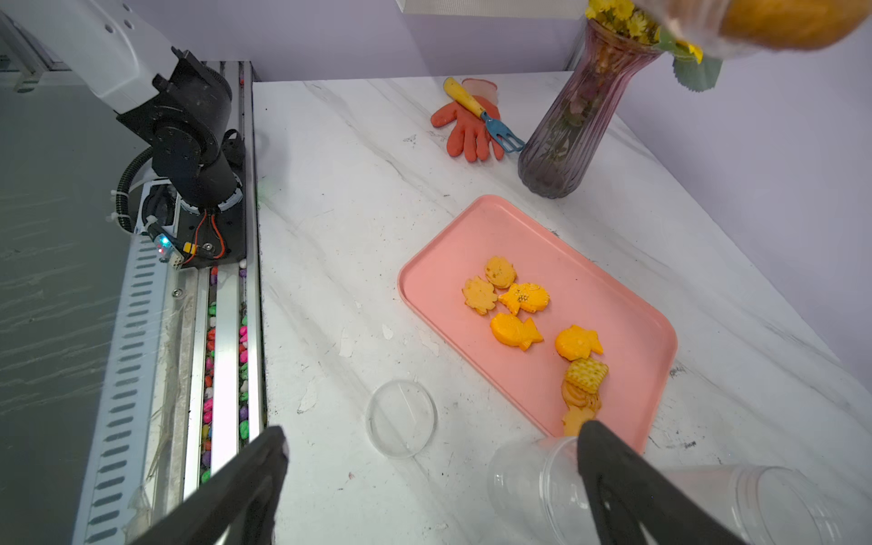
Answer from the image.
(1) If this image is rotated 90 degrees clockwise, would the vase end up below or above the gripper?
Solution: below
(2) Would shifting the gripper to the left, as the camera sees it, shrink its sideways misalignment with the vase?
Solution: no
